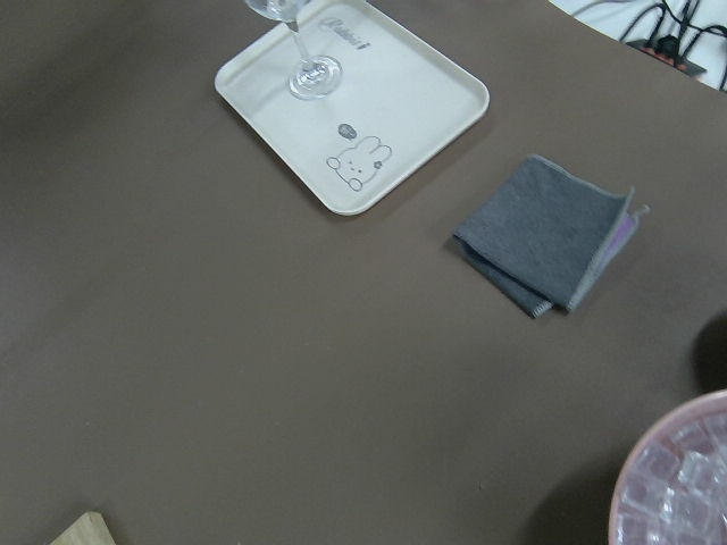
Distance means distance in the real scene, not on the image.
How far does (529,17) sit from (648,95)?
168 mm

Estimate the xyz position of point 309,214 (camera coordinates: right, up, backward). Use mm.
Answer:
(-60, 61, -565)

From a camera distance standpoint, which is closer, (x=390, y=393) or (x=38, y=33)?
(x=390, y=393)

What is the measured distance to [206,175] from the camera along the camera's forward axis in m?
0.62

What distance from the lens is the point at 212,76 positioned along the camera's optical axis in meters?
0.69

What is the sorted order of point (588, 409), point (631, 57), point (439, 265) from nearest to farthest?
1. point (588, 409)
2. point (439, 265)
3. point (631, 57)

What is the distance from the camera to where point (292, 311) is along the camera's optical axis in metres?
0.52

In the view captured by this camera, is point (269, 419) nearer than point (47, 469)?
Yes

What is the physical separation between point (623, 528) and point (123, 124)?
698 millimetres

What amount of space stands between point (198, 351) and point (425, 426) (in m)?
0.24

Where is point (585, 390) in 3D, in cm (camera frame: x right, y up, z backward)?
(18.2, -9.8, -43.2)

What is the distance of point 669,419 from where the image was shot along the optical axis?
0.34 meters

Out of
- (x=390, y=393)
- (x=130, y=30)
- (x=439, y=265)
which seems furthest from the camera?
(x=130, y=30)

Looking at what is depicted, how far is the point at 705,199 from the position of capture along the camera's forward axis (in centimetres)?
47.4

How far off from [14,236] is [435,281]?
52.9cm

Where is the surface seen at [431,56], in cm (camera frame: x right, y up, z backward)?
(7.7, 25.1, -61.3)

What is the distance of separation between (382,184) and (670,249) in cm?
27.8

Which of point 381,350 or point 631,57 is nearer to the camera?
point 381,350

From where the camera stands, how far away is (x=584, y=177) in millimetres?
508

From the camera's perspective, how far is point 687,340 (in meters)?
0.43

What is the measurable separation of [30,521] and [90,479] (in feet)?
0.23

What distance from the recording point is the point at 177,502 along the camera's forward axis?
0.47m

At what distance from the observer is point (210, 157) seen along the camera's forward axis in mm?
631
